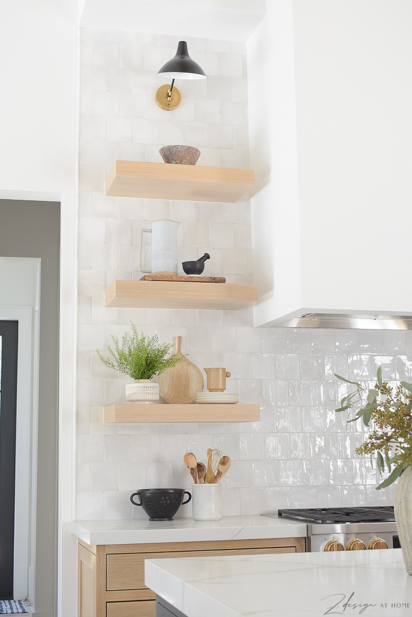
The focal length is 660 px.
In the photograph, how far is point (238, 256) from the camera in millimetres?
3389

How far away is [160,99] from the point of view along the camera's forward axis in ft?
11.0

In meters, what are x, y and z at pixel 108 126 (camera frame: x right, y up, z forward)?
(-0.49, 0.91, 3.31)

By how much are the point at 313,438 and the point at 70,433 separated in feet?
3.89

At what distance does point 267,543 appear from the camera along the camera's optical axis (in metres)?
2.65

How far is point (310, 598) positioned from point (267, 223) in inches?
90.1

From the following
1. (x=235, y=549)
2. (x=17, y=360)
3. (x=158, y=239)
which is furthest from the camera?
(x=17, y=360)

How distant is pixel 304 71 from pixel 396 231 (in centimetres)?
83

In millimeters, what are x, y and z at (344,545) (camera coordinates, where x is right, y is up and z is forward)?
(551, -948, 2635)

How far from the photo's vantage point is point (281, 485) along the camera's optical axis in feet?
10.5

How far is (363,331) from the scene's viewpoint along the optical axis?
3.42m

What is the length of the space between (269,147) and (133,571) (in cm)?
200

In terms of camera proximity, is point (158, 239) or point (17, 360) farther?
point (17, 360)

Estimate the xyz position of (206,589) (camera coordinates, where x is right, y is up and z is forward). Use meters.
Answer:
(0.00, -0.50, 1.17)

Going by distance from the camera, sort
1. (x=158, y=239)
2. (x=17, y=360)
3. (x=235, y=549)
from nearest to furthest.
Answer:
(x=235, y=549), (x=158, y=239), (x=17, y=360)

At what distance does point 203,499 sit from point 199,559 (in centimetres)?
130

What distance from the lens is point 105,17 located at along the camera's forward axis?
3275 mm

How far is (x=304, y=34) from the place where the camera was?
116 inches

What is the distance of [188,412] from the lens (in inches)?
114

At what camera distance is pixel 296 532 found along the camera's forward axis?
2654mm

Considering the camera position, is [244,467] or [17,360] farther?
[17,360]

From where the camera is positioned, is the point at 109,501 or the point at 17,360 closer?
the point at 109,501

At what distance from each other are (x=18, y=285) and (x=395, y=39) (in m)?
3.55
